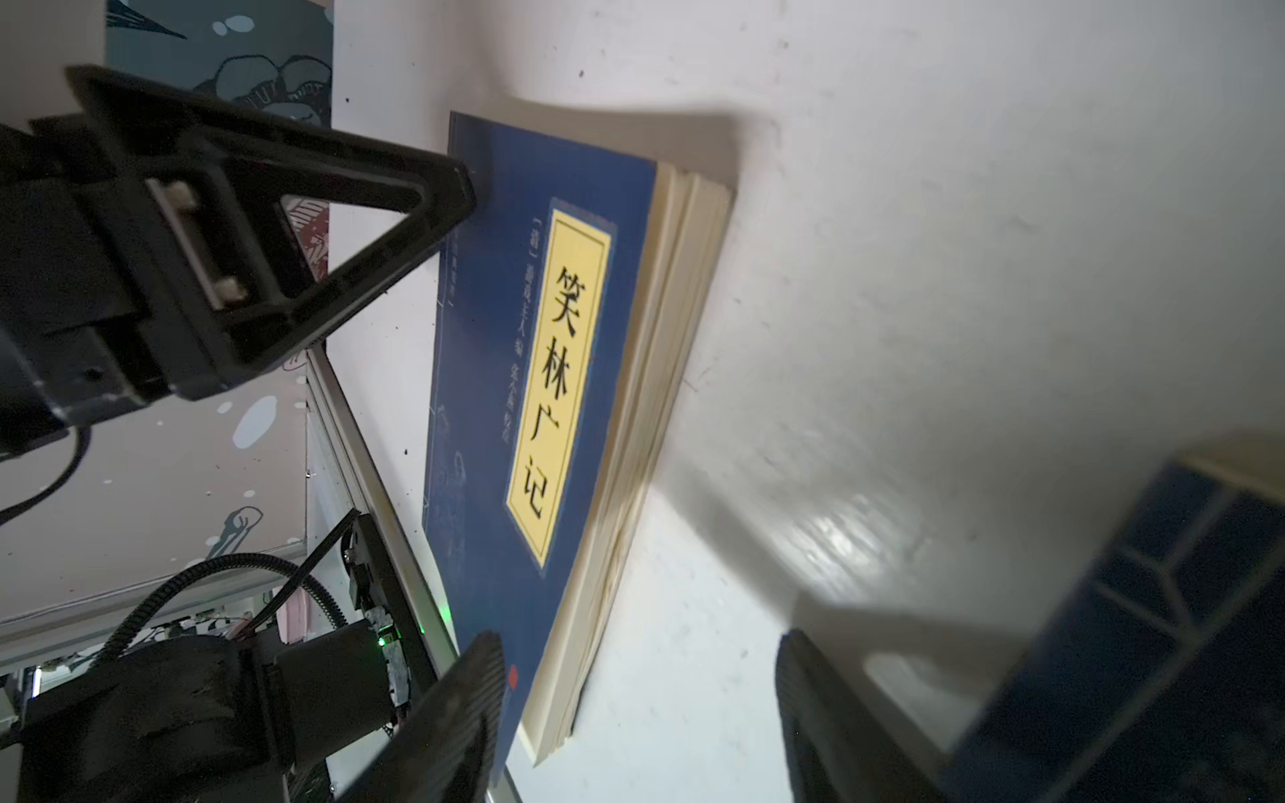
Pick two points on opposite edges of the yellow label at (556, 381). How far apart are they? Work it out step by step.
Real size ~ 9.1 cm
Edges: (530, 548), (582, 221)
Apparent size = sqrt((582 - 530)**2 + (548 - 221)**2) = 331 px
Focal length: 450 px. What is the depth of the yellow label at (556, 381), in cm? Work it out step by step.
Distance = focal length * real size / apparent size = 450 * 9.1 / 331 = 12.4 cm
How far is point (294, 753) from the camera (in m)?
0.238
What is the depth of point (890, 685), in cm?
8.6
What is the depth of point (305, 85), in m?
0.360
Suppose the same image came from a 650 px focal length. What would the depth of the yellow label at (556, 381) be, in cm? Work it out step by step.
Distance = focal length * real size / apparent size = 650 * 9.1 / 331 = 17.9 cm
